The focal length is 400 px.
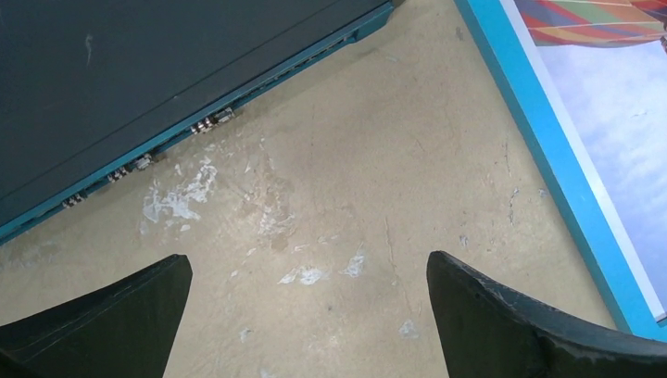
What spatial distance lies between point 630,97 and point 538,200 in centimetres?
9.9

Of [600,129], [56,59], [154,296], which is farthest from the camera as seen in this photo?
[600,129]

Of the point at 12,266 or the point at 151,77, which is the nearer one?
the point at 151,77

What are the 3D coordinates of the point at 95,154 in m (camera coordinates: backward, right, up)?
(-0.261, -0.158, 0.023)

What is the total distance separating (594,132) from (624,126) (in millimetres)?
23

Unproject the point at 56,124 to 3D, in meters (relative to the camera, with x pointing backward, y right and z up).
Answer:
(-0.259, -0.183, 0.042)

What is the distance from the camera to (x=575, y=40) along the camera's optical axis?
0.961 feet

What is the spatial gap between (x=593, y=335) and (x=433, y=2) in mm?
277

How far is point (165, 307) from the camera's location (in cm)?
12.3

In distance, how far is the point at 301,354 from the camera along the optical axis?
1.059ft

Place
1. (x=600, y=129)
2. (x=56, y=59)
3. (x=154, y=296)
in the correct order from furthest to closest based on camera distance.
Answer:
(x=600, y=129) → (x=56, y=59) → (x=154, y=296)

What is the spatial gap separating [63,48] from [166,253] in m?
0.16

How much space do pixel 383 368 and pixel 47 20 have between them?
34.8 cm

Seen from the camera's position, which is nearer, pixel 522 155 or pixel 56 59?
pixel 56 59

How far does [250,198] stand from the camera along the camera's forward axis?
1.012ft

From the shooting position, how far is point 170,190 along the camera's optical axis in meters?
0.31

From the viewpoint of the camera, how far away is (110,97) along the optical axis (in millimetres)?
257

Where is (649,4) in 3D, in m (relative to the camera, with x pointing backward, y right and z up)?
(-0.292, 0.232, 0.135)

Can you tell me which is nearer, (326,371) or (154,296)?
(154,296)

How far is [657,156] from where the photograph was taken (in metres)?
0.30

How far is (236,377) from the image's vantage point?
12.78 inches

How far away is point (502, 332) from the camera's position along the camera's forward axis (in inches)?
3.44

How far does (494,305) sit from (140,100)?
247 millimetres
